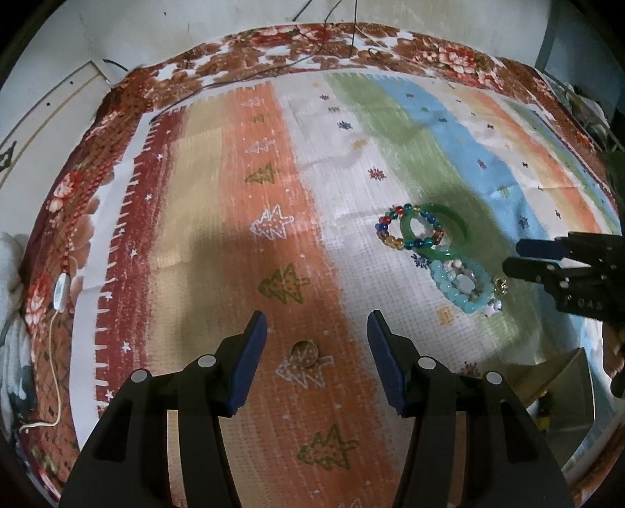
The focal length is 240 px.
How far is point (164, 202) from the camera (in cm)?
25.8
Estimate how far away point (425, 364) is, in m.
0.07
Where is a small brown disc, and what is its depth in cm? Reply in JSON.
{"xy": [305, 353], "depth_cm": 17.5}
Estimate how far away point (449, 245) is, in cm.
22.5
